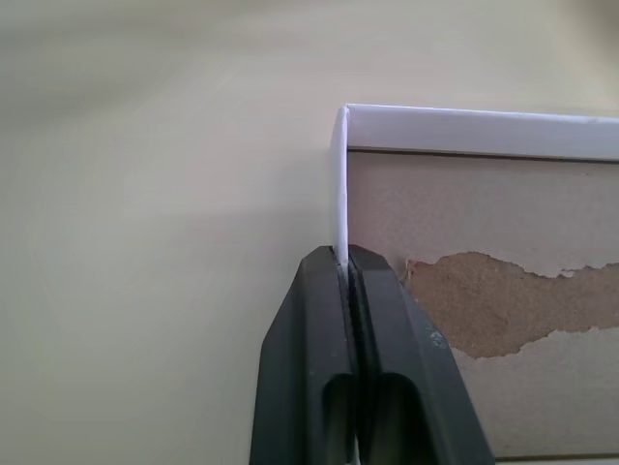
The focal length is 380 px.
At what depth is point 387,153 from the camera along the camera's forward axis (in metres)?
0.108

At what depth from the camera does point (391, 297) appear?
0.068 m

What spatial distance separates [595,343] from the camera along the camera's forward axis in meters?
0.103

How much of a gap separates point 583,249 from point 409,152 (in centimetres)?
6.0

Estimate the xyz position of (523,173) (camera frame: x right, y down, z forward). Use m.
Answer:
(0.066, -0.017, 0.113)

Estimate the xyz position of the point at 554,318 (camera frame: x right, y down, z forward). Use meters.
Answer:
(0.068, 0.023, 0.103)

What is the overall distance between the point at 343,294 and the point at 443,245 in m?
0.047

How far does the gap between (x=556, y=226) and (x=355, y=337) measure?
3.36 inches

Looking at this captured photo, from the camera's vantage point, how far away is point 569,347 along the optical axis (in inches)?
3.98

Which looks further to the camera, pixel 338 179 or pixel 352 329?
pixel 338 179

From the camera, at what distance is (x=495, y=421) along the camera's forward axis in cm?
9.2

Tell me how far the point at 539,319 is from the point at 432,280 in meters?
0.031

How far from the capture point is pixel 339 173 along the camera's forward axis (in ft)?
0.294

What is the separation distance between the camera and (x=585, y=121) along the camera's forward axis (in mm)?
105

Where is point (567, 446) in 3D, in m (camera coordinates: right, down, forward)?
(0.065, 0.053, 0.093)

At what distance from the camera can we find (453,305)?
0.326ft

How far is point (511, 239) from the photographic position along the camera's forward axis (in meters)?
0.109

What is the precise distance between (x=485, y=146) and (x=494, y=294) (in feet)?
0.136

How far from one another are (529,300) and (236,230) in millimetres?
82

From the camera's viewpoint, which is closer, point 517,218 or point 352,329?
point 352,329
